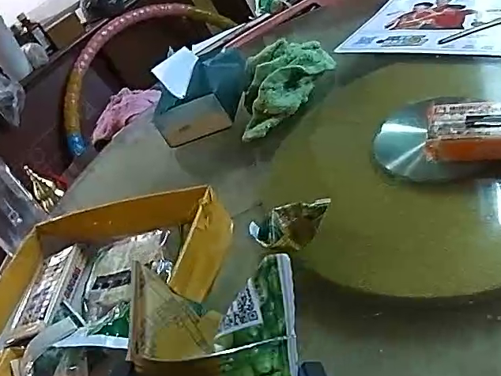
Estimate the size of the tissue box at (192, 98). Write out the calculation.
Physical size ≈ 9.1 cm
Edges: (160, 98), (239, 98)
Size in the image = 239 − 160 = 79 px
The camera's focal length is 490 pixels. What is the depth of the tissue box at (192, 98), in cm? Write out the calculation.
Depth = focal length × physical size ÷ size in the image = 490 × 9.1 ÷ 79 = 56.4 cm
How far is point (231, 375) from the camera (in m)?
0.106
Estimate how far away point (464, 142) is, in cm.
32.1
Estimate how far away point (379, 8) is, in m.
0.619
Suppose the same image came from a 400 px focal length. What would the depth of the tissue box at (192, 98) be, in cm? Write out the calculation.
Depth = focal length × physical size ÷ size in the image = 400 × 9.1 ÷ 79 = 46.1 cm
